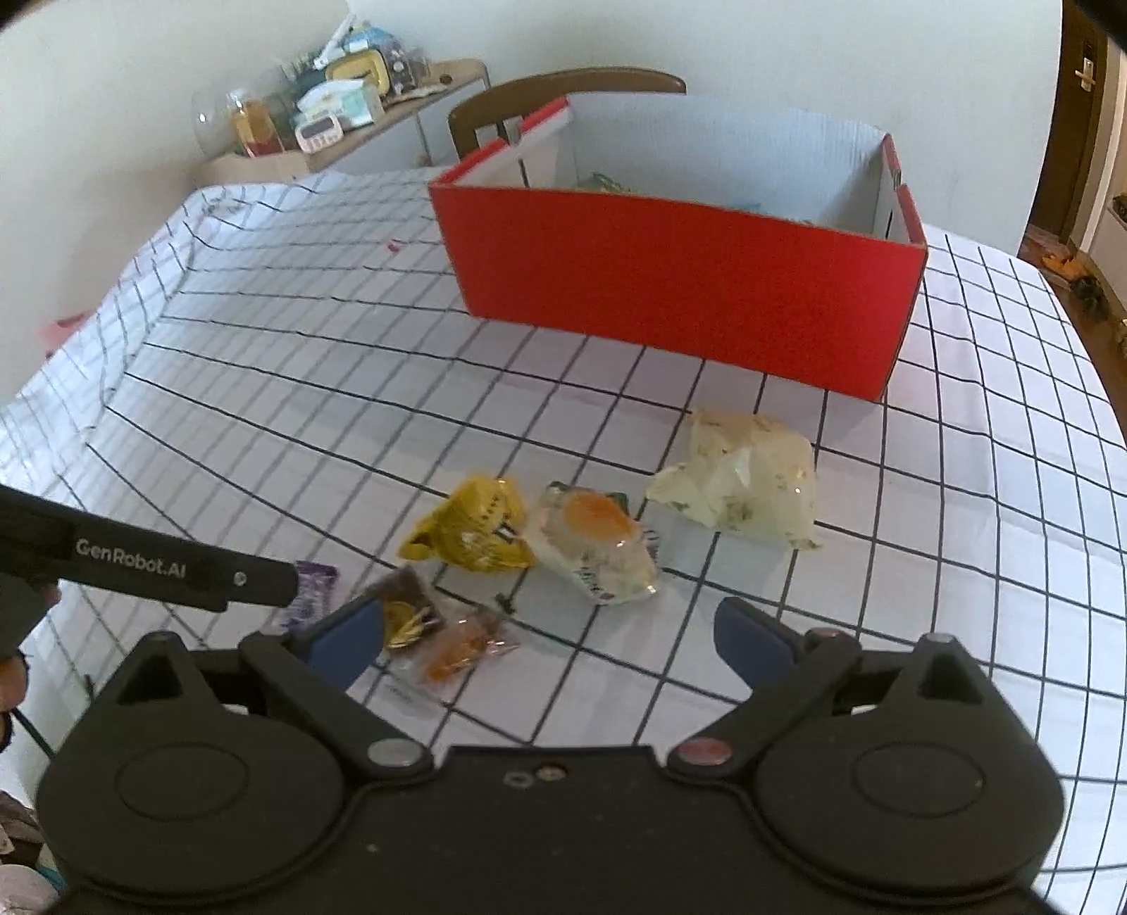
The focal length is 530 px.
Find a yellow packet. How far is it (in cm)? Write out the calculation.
Location: (475, 528)
Edges: (464, 569), (480, 474)
Size in pixels = √((480 − 464)² + (569 − 474)²) = 96 px
Physical size ≈ 4.4 cm
Depth = focal length × physical size / size in pixels = 530 × 4.4 / 96 = 24.3 cm
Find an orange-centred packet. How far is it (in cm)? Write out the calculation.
Location: (598, 546)
Edges: (536, 500), (660, 584)
Size in pixels = √((660 − 536)² + (584 − 500)²) = 150 px
Physical size ≈ 6.3 cm
Depth = focal length × physical size / size in pixels = 530 × 6.3 / 150 = 22.3 cm
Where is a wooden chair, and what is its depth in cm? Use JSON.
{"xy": [611, 81], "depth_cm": 76.1}
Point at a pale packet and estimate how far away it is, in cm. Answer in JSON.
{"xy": [739, 479], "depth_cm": 20.9}
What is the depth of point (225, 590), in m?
0.15
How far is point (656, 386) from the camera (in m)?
0.29
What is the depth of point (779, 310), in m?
0.24
